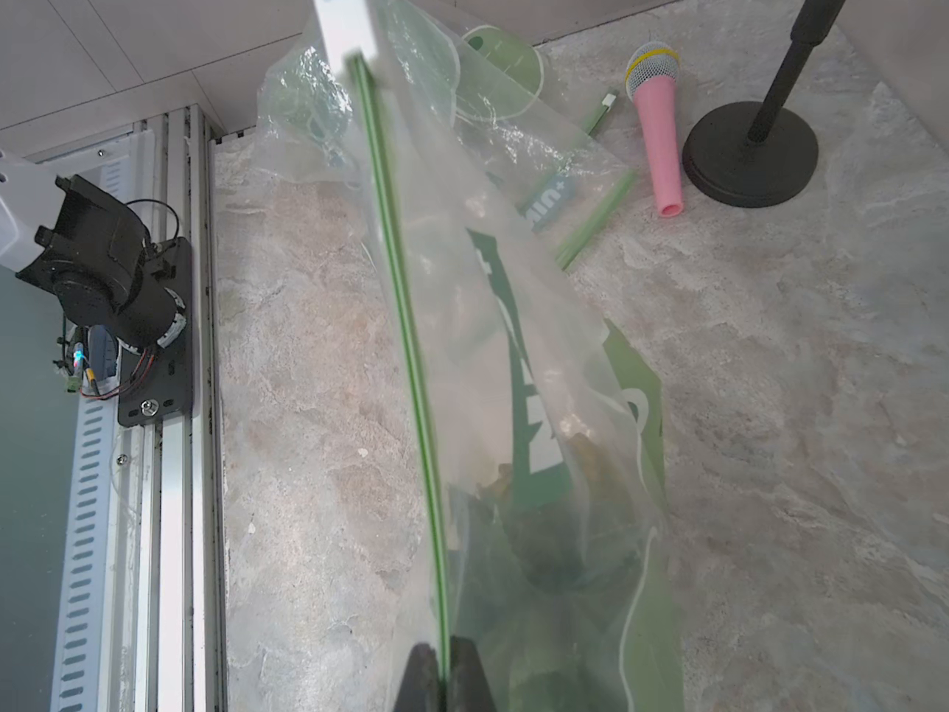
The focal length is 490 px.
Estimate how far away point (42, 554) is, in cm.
44.5
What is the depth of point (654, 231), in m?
0.48
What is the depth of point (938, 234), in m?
0.43
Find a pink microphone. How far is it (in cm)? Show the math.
Position in the image: (659, 133)
Opposite edges: (651, 42), (655, 208)
Size in pixels = √((655 - 651)² + (208 - 42)²) = 166 px
True size ≈ 17.3 cm
Distance from the camera = focal length × true size / size in pixels = 490 × 17.3 / 166 = 51.1 cm
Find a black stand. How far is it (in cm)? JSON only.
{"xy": [748, 157], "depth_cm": 47.6}
